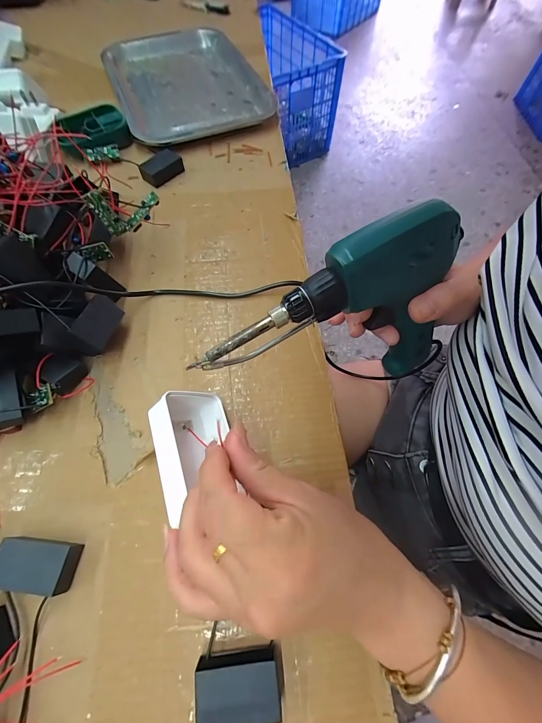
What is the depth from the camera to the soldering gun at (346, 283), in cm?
22.1
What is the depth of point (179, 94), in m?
0.444
